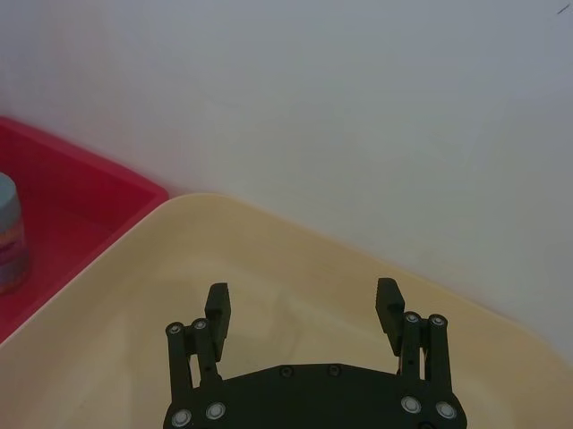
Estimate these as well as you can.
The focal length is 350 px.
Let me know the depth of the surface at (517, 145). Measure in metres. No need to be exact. 0.22
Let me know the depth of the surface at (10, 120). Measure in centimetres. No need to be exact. 28
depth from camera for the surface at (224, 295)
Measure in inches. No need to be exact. 6
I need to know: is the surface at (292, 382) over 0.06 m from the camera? yes
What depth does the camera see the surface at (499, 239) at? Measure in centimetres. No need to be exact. 27
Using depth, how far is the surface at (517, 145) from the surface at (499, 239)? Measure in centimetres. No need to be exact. 8
